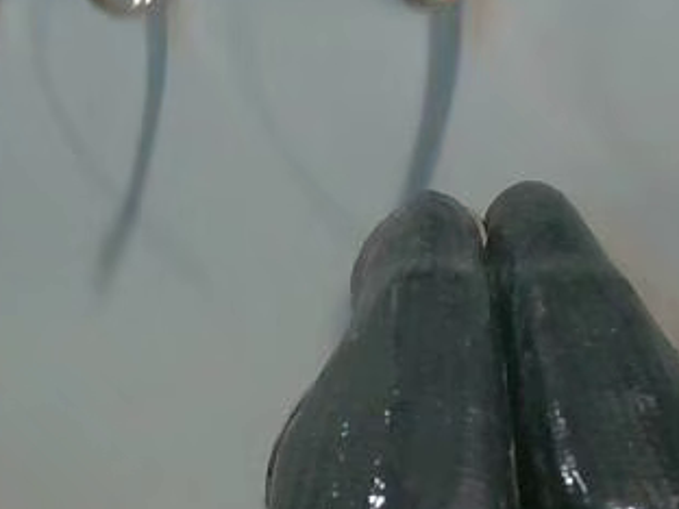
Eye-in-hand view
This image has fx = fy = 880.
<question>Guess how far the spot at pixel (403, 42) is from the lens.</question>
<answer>That's 11.6 cm.</answer>
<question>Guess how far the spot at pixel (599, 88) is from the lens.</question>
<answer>That's 9.8 cm.</answer>
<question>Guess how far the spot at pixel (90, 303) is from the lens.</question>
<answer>That's 17.5 cm.</answer>
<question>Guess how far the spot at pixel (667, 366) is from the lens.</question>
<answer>That's 6.8 cm.</answer>
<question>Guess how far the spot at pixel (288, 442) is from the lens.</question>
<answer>That's 6.9 cm.</answer>
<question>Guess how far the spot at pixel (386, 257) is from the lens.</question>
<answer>That's 9.0 cm.</answer>
